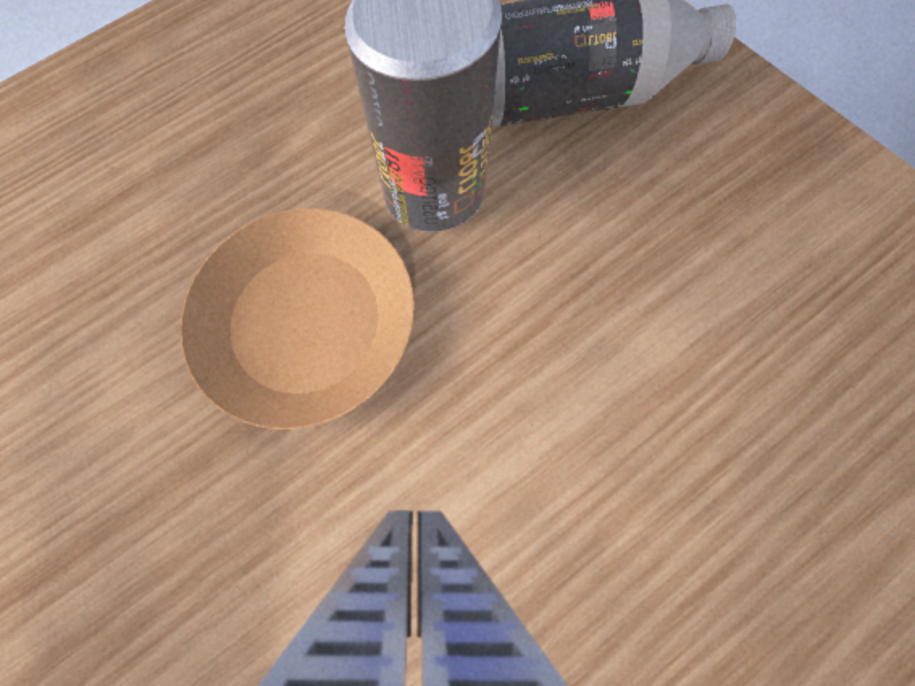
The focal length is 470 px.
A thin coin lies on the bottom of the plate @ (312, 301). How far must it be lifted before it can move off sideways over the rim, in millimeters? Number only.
15
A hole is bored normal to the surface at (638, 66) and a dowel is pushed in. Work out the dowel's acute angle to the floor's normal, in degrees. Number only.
66
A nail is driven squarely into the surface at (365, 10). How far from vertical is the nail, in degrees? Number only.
0
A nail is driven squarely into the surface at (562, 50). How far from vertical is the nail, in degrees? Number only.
41
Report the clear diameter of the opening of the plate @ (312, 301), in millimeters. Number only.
133
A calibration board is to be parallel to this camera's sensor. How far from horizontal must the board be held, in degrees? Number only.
18
